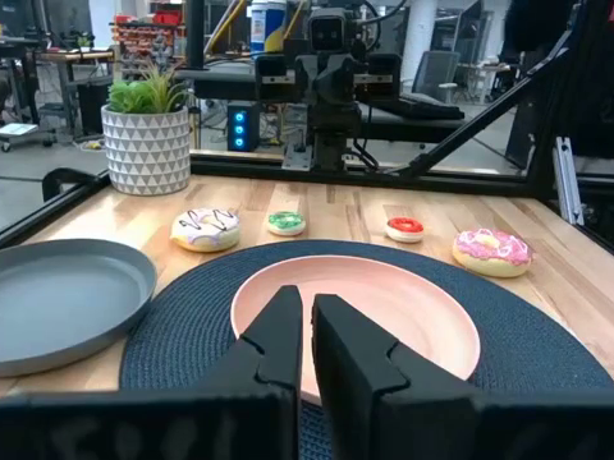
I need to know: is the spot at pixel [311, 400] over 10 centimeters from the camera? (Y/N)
Y.
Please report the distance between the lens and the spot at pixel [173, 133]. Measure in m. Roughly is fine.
0.68 meters.
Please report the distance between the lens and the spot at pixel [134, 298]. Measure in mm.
390 millimeters.
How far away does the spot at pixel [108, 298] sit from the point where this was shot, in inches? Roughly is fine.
15 inches.
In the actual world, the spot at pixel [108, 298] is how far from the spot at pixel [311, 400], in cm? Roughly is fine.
24 centimeters.
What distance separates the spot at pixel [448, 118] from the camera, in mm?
1244 millimeters.
